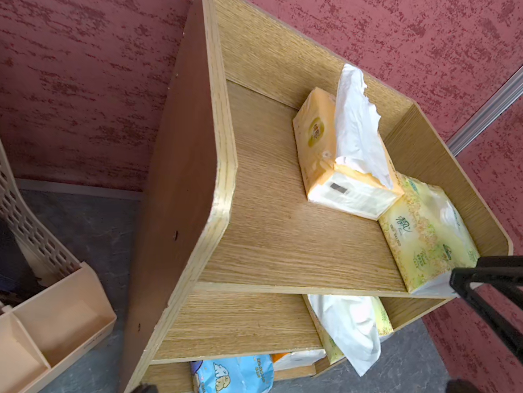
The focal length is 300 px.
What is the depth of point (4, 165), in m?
0.35
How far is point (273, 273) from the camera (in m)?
0.23
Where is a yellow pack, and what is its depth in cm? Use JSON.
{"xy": [340, 188], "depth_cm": 29.3}
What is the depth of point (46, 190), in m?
0.51
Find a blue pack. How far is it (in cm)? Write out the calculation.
Position in the image: (233, 383)
Edges: (194, 389), (272, 381)
Apparent size = sqrt((272 - 194)^2 + (389 - 381)^2) = 78 px
True size ≈ 10.9 cm
Depth = focal length * true size / apparent size = 300 * 10.9 / 78 = 41.9 cm
